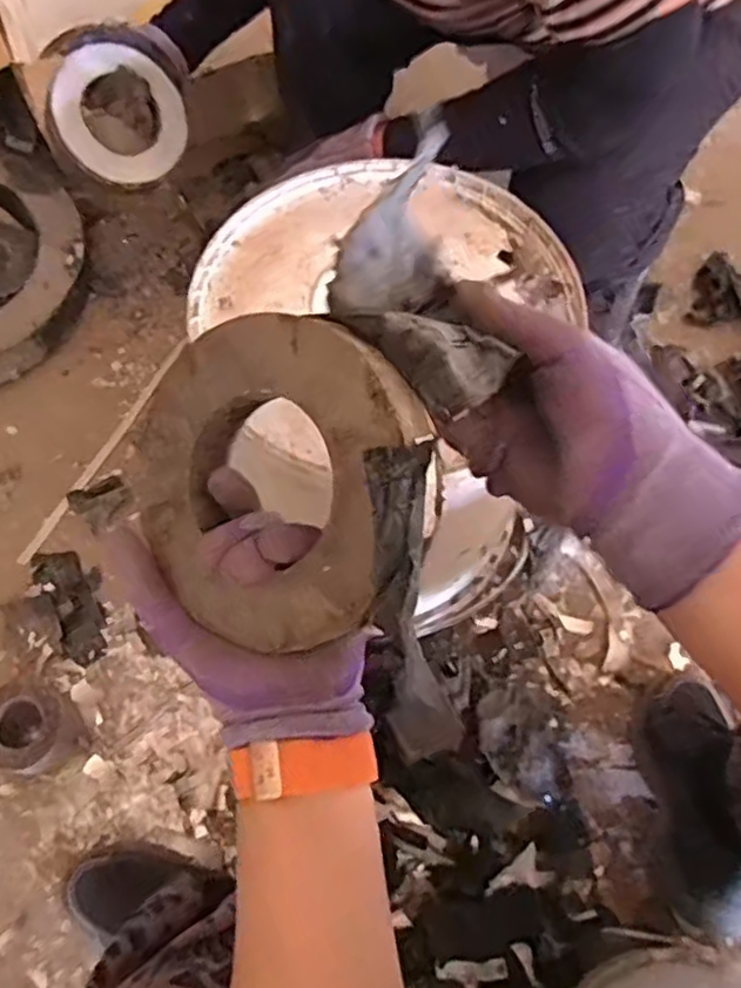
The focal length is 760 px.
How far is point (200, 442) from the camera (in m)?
0.329
